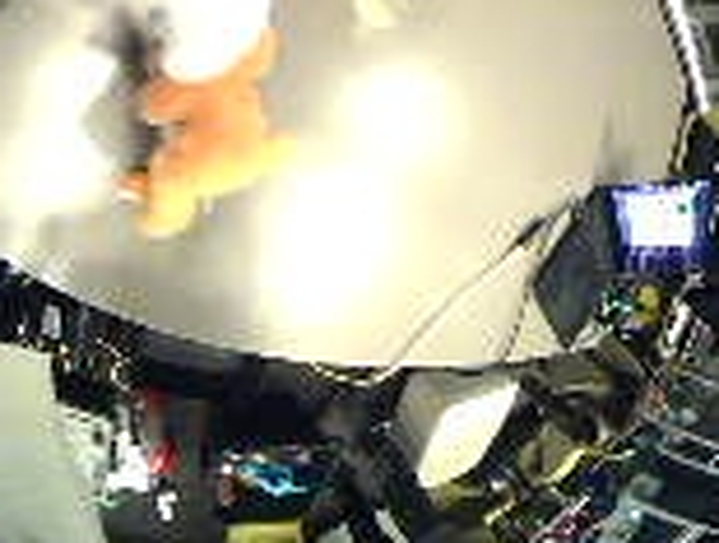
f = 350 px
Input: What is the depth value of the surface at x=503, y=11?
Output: 0.327 metres, roughly.
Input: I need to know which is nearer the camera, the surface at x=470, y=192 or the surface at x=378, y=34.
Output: Going with the surface at x=378, y=34.
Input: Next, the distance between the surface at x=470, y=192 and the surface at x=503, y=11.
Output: That's roughly 0.248 metres.
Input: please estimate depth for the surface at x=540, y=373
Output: Its depth is about 1.829 metres.
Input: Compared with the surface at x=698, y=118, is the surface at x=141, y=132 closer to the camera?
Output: Yes
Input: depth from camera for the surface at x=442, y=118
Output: Around 0.368 metres.
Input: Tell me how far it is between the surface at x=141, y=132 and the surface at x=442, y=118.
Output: Estimated: 0.312 metres.
